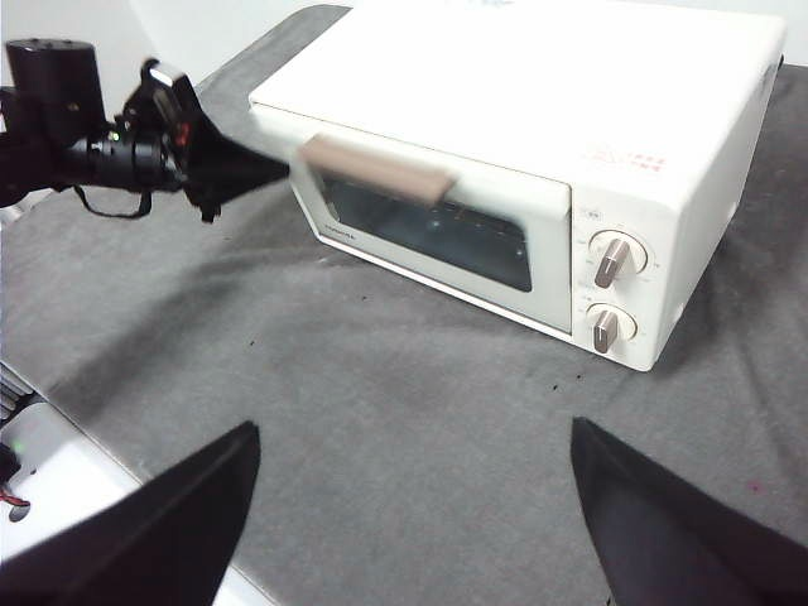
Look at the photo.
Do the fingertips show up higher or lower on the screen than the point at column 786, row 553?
higher

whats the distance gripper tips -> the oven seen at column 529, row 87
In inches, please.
roughly 13.6 inches

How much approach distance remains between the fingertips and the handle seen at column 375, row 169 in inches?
roughly 12.6 inches

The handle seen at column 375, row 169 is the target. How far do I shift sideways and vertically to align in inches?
left: 1.1 inches, up: 0.4 inches

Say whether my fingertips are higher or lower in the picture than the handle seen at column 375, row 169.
lower

